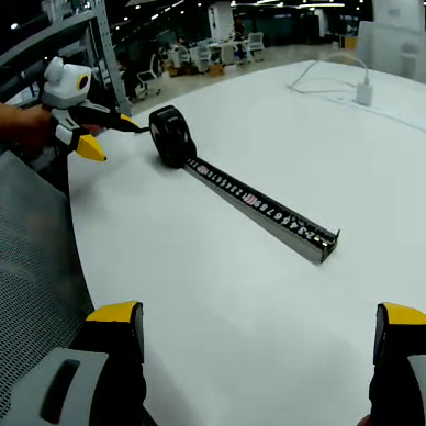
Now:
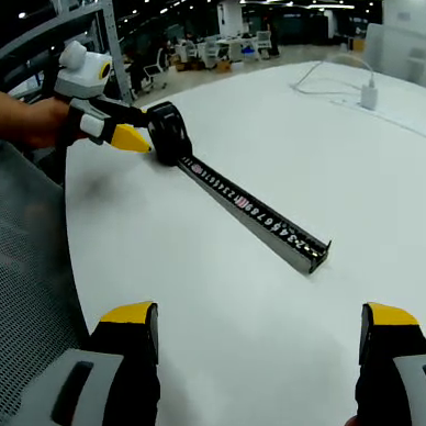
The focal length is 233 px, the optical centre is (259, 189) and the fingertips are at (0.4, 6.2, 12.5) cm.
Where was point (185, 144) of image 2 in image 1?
[188, 146]
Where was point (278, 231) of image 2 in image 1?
[288, 224]
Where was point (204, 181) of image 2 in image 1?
[211, 181]
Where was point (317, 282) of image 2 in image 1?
[328, 271]
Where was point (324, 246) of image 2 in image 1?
[333, 236]
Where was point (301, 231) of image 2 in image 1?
[310, 223]
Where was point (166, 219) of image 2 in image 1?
[175, 218]
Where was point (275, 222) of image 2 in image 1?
[284, 216]
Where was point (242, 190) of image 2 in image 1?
[249, 188]
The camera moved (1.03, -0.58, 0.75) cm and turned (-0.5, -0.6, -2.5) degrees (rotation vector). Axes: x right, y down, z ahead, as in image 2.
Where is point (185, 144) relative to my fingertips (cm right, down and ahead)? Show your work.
Match in image 1: (188, 146)
Lens distortion: small
With the camera's turn undone = (188, 146) rotated by (0.5, 0.6, 2.5) degrees = (193, 141)
Disparity in x = 193 - 185 = 8 px, too small to triangulate
Estimated depth: about 31.5 cm
Right of the camera: about -10.6 cm
Down from the camera: about -6.5 cm
Offset = (right, down, depth) - fingertips = (-10.6, -6.5, 31.5) - (0.4, 6.2, 12.5) = (-11.0, -12.7, 19.0) cm
Between the fingers? no
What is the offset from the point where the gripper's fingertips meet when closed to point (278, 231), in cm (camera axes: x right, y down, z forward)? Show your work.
Match in image 1: (288, 224)
Lens distortion: small
With the camera's turn undone = (288, 224) rotated by (0.5, 0.6, 2.5) degrees = (289, 223)
Disparity in x = 289 - 278 = 11 px
Pixels from centre = 289 - 259 = 30 px
Depth = (focal length * move right - pixels from centre * move ahead) / disparity = (233 * 1.03 - 30 * 0.75) / 11 = (239.99 - 22.5) / 11 = 217.49 / 11 = 19.8 cm
Right of the camera = (x - centre x) * depth / focal length = (278 - 259) * 19.8 / 233 = 1.6 cm
Down from the camera = (y - centre y) * depth / focal length = (231 - 189) * 19.8 / 233 = 3.6 cm
Offset = (right, down, depth) - fingertips = (1.6, 3.6, 19.8) - (0.4, 6.2, 12.5) = (1.2, -2.6, 7.3) cm
Between the fingers? no
